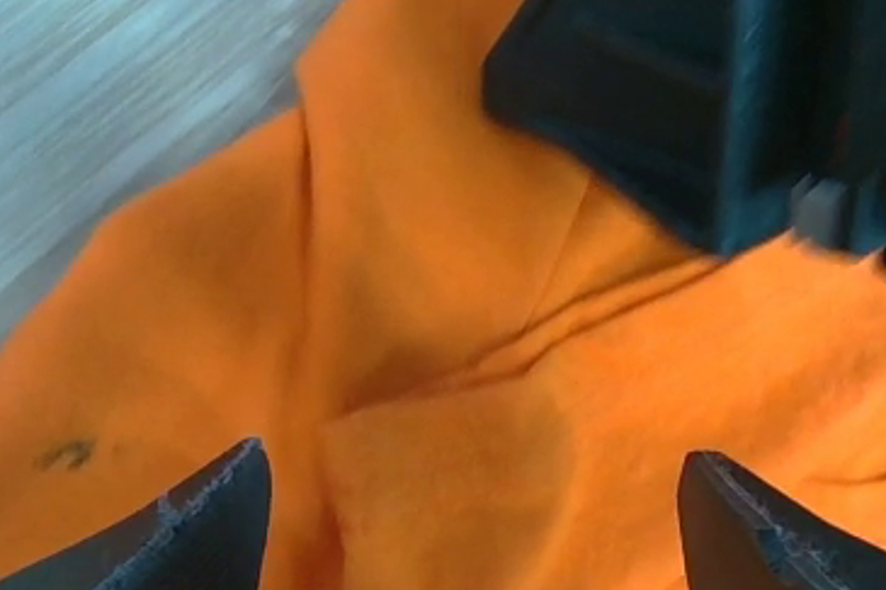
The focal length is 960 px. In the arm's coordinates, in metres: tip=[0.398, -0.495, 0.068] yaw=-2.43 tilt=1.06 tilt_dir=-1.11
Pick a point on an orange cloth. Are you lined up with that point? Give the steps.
Orange cloth: pixel (476, 365)
Going straight down, the gripper lands at: (440, 465)
Offset right in the picture ≈ 0.011 m
Offset up in the picture ≈ 0.019 m
Picture right, in the arm's axes = (cos(yaw), sin(yaw)) = (cos(-2.43), sin(-2.43)) = (-0.757, -0.653)
Picture up, in the arm's axes = (-sin(yaw), cos(yaw)) = (0.653, -0.757)
Move = offset right × picture right + offset up × picture up = 0.011 × (-0.757, -0.653) + 0.019 × (0.653, -0.757) = (0.004, -0.022) m
Target = tip + move = (0.398, -0.495) + (0.004, -0.022) = (0.402, -0.517) m
Length of the move = √(0.004² + (-0.022)²) = 0.022 m
Lined up (within 0.02 m)? 0.022 ≥ 0.02, so no
